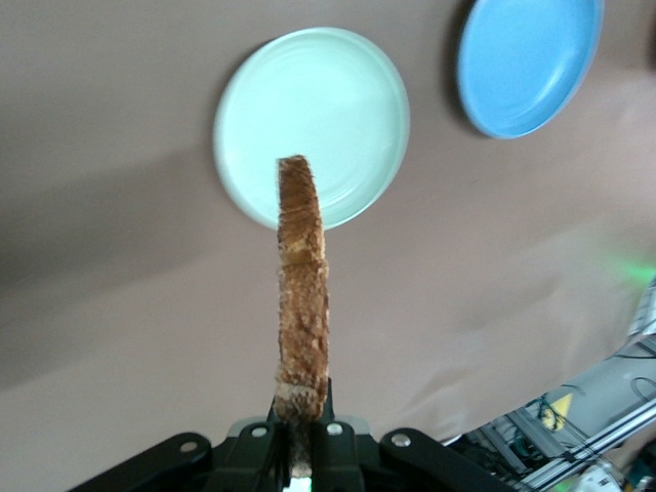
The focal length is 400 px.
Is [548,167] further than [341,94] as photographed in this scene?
Yes

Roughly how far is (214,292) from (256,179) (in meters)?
0.143

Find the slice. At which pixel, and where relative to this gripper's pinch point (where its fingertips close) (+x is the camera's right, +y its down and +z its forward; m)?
(301, 277), offset (0.001, -0.054, -0.040)

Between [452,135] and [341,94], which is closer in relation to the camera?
[341,94]

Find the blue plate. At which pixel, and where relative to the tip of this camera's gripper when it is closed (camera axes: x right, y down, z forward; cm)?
(530, 62), offset (24.9, -28.8, 30.7)

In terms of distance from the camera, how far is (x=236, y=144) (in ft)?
1.229

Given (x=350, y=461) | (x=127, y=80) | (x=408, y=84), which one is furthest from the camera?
(x=408, y=84)

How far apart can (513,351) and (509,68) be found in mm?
549

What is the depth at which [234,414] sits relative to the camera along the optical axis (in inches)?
21.96

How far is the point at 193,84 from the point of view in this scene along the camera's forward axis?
34.9 centimetres

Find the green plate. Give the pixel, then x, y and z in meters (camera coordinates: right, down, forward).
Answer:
(349,92), at (0.018, -0.160, 0.402)

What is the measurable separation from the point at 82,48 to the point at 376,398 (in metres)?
0.615

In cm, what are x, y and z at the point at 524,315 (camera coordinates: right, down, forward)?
(36.3, 12.1, 74.3)

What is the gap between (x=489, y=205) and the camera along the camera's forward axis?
571 millimetres

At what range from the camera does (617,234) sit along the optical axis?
2.451ft

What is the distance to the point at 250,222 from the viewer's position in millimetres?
432

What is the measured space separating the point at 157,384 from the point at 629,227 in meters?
0.857

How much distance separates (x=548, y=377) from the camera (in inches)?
36.10

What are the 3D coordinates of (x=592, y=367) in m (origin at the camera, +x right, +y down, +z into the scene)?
(0.663, 0.296, 0.998)

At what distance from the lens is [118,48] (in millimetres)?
315
